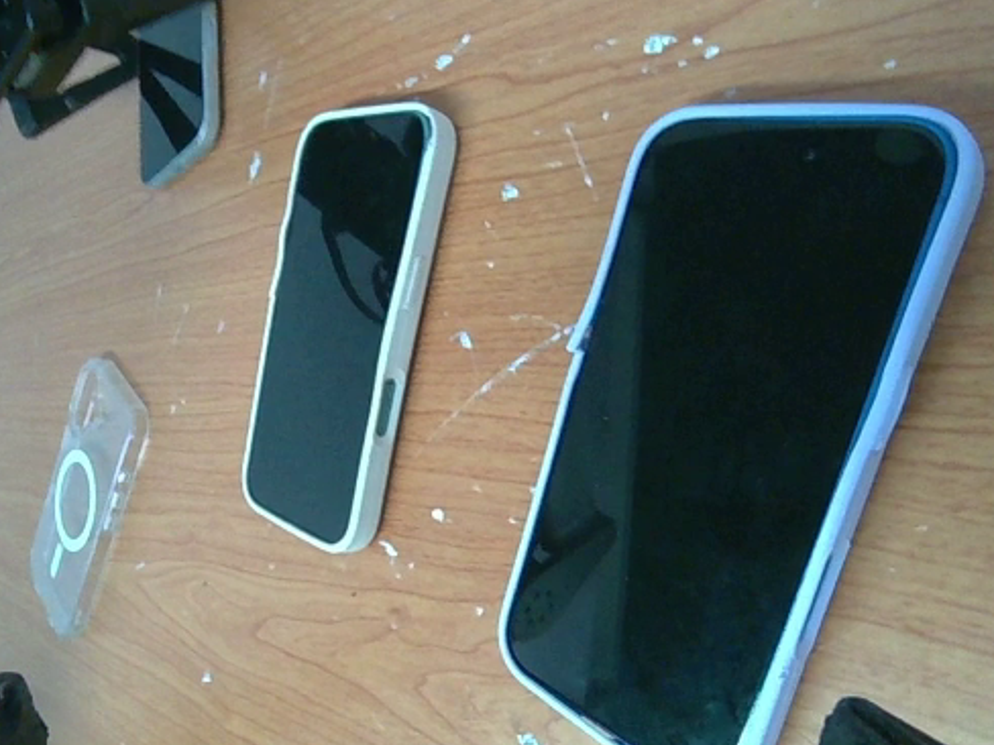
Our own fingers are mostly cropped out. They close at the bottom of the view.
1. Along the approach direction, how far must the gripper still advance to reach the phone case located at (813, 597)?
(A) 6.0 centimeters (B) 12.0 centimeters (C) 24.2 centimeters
A
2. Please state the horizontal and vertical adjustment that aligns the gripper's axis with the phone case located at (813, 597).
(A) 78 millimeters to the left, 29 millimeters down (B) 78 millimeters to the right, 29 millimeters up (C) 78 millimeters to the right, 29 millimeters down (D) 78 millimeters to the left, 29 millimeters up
C
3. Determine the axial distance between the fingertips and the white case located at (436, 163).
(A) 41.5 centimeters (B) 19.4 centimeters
B
